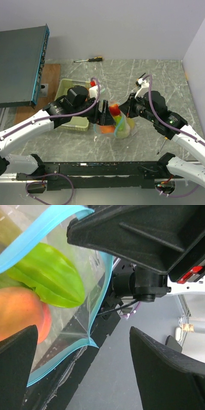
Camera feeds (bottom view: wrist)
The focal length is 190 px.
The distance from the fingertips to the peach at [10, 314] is 3.0 inches.
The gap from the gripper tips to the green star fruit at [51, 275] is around 3.0 inches.
